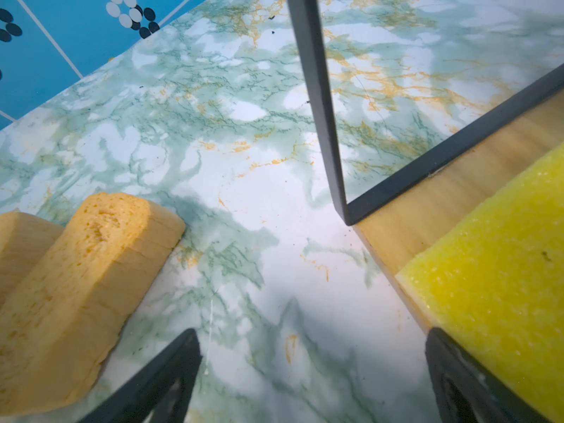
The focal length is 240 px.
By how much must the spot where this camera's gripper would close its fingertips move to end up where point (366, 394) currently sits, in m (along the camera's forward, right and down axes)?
(0.010, 0.027, 0.030)

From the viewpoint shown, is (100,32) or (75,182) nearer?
(75,182)

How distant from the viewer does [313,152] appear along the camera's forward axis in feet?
0.586

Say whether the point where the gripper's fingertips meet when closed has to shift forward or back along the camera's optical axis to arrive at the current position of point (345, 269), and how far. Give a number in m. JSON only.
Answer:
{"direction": "forward", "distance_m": 0.037}

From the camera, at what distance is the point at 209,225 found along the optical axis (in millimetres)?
176

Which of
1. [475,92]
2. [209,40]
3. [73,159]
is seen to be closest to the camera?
[475,92]

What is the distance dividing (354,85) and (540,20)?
0.544 ft

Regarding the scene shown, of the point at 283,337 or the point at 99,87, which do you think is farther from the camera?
the point at 99,87

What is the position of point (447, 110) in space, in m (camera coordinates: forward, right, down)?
(0.158, 0.122, -0.070)

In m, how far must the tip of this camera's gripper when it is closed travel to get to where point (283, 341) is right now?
0.036

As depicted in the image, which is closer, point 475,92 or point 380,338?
point 380,338

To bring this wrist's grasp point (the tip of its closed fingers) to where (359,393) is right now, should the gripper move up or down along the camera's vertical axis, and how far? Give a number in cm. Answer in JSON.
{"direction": "down", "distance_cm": 2.9}

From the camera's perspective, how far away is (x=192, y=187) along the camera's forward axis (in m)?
0.200

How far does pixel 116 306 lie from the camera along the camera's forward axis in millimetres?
150

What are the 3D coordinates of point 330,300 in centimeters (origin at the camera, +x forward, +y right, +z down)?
(12.7, 2.7, 4.5)

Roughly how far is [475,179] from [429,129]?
0.053 metres

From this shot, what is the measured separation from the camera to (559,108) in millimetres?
121

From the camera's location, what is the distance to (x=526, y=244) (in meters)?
0.080

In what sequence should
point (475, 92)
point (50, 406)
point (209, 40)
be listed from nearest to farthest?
point (50, 406), point (475, 92), point (209, 40)

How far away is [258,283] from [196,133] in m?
0.154

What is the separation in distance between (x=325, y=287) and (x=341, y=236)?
30 mm

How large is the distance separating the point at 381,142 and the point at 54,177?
1.015ft

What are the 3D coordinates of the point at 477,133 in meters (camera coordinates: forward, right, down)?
(0.128, 0.118, -0.044)

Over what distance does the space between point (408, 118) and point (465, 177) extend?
0.066 m

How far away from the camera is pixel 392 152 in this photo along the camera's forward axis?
157 mm

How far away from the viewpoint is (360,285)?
126 millimetres

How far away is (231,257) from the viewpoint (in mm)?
159
